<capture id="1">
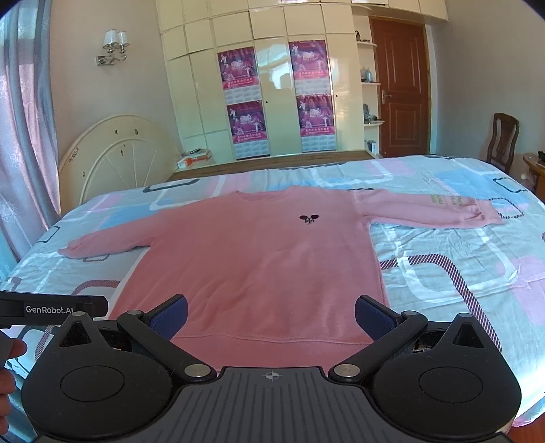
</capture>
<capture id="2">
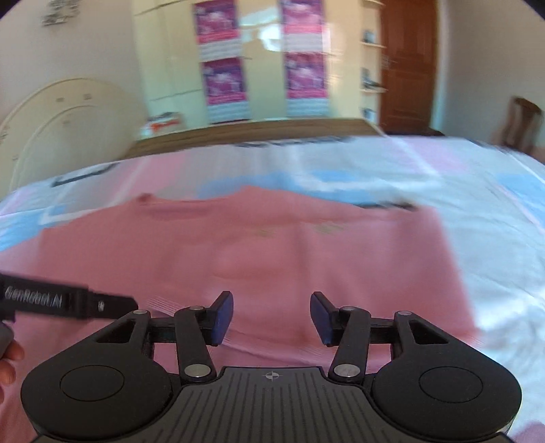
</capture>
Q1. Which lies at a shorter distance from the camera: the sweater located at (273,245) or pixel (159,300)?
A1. pixel (159,300)

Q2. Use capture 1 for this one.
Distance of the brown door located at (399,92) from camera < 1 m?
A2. no

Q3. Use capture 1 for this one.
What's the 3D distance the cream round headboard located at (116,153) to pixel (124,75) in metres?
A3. 0.76 m

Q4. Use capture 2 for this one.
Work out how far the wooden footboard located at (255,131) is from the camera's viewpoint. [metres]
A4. 1.66 m

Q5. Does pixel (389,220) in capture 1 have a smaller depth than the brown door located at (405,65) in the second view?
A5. yes

